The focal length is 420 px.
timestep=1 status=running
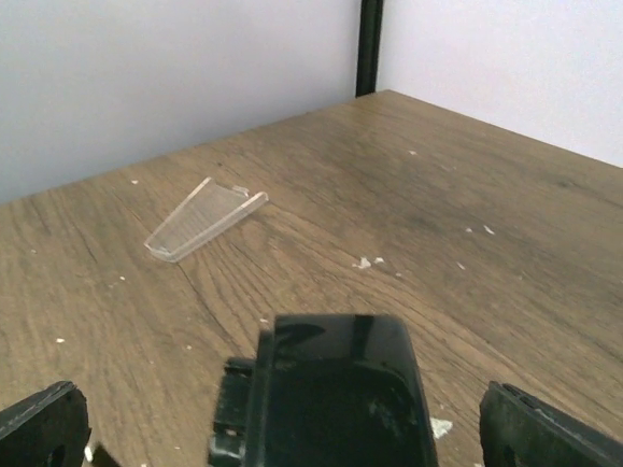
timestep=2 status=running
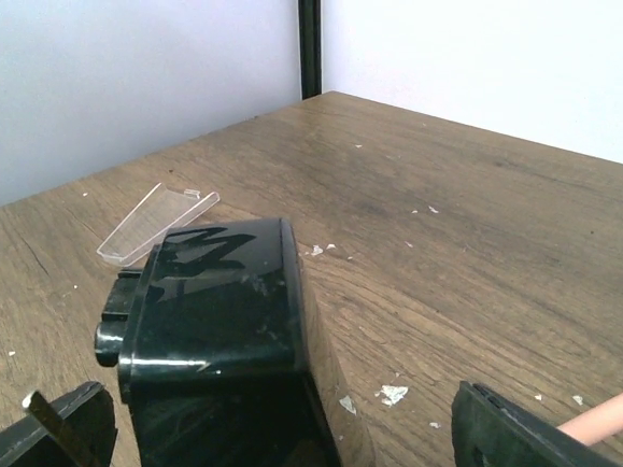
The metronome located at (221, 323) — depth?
about 0.060 meters
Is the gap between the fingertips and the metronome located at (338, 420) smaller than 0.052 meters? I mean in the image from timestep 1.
yep
